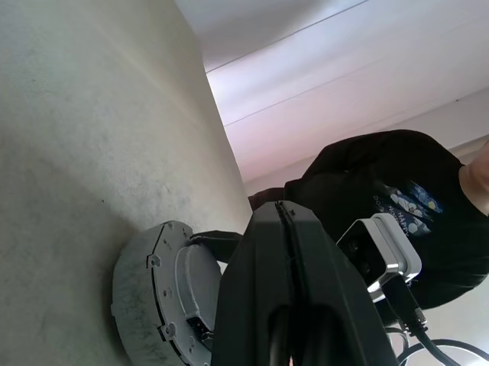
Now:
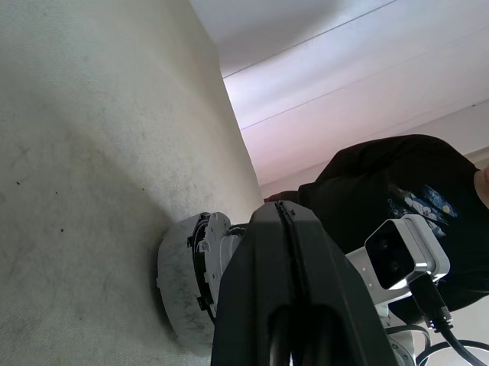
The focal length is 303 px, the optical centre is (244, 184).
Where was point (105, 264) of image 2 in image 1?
[45, 295]
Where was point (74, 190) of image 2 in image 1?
[4, 210]
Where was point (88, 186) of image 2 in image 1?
[25, 203]
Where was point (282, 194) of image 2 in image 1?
[267, 191]
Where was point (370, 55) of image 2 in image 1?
[358, 46]
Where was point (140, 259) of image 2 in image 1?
[93, 283]
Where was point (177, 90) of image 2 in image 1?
[152, 86]
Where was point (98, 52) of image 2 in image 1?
[51, 46]
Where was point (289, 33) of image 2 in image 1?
[275, 24]
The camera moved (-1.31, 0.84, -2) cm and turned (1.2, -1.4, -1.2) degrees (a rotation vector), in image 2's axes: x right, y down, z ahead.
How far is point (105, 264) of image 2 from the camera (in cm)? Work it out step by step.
Same point in image 1: (45, 295)
Lens distortion: small
Corrected for the turn = (45, 295) rotated by (-1.2, 1.4, 1.2) degrees = (52, 296)
Disparity in x = 52 − 105 = -53 px
Pixels from centre = 52 − 244 = -192 px
Depth = (focal length × move right − pixels from centre × move ahead) / disparity = (303 × (-1.31) − (-192) × (-2)) / (-53) = (-396.93 − 384) / (-53) = -780.93 / (-53) = 14.7 cm
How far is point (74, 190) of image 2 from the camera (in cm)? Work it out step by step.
Same point in image 1: (4, 210)
Lens distortion: small
Corrected for the turn = (4, 210) rotated by (-1.2, 1.4, 1.2) degrees = (15, 211)
Disparity in x = 15 − 74 = -59 px
Pixels from centre = 15 − 244 = -229 px
Depth = (focal length × move right − pixels from centre × move ahead) / disparity = (303 × (-1.31) − (-229) × (-2)) / (-59) = (-396.93 − 458) / (-59) = -854.93 / (-59) = 14.5 cm
